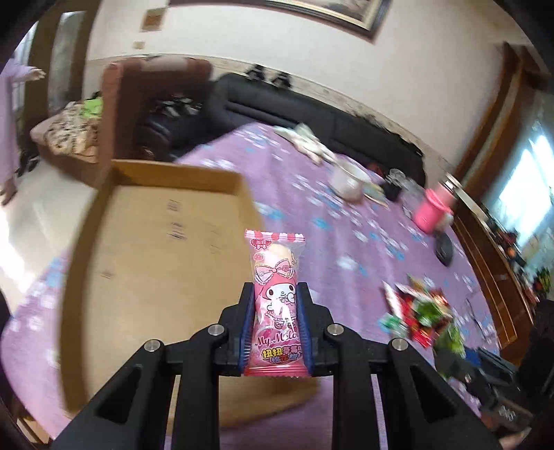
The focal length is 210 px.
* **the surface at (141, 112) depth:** 94.2 cm
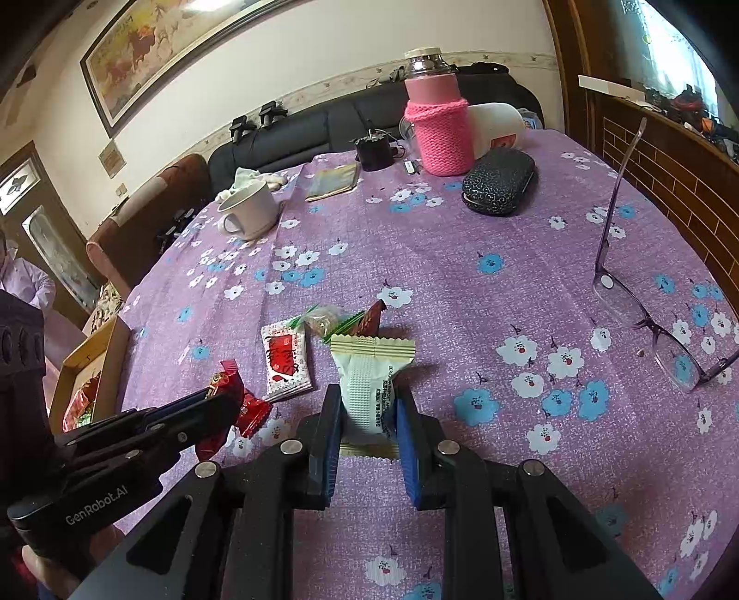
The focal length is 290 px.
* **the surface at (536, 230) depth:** 22.2 cm
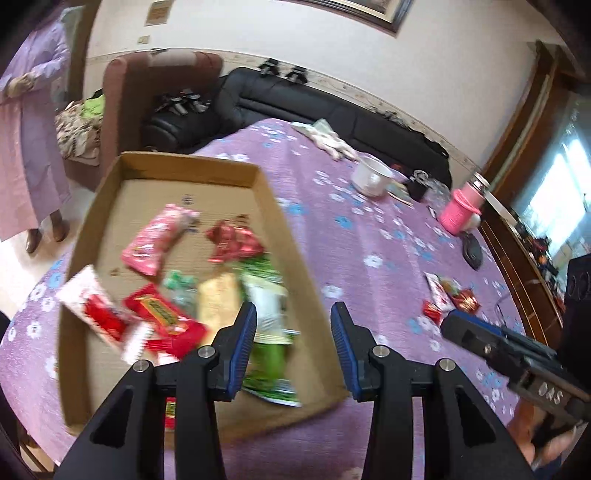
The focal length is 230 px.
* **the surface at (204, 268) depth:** 20.3 cm
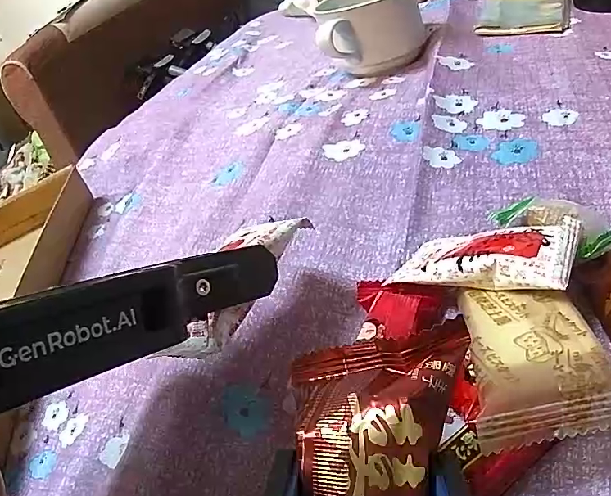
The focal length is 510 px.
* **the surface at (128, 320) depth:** 10.4 cm
